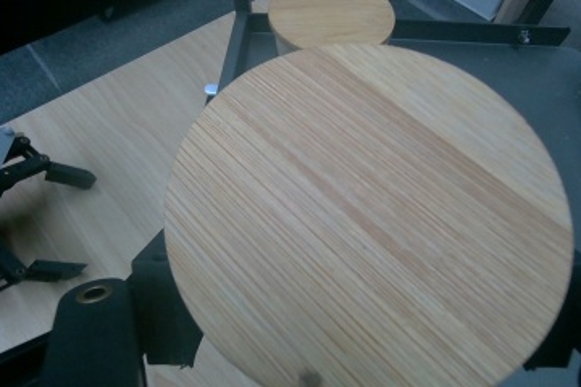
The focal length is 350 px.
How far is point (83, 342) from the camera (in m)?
0.058
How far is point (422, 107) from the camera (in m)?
0.069
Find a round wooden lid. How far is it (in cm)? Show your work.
Position in the image: (370, 229)
Opposite edges: (167, 215), (568, 215)
Apparent size = 568 − 167 = 401 px
True size ≈ 7.2 cm
Distance = focal length × true size / apparent size = 350 × 7.2 / 401 = 6.3 cm
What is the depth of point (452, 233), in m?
0.061
